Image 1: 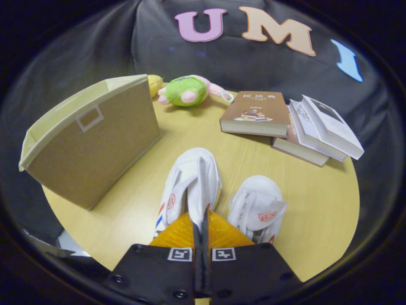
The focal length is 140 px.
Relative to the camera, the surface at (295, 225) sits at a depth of 173 mm.
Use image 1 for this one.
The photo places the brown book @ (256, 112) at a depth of 320 mm.
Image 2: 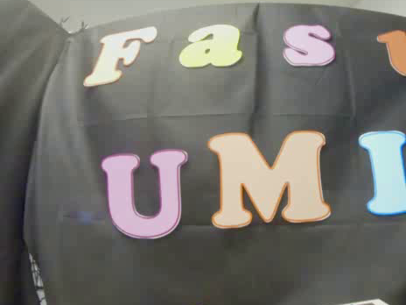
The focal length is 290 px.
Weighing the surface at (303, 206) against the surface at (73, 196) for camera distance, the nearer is the surface at (303, 206).
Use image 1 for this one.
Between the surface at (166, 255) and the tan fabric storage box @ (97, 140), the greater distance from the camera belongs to the tan fabric storage box @ (97, 140).
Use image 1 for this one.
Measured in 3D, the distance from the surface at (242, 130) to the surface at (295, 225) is 263 mm.
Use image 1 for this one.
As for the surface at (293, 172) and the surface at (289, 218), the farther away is the surface at (293, 172).
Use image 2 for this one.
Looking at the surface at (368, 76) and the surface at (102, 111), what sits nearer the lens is the surface at (368, 76).
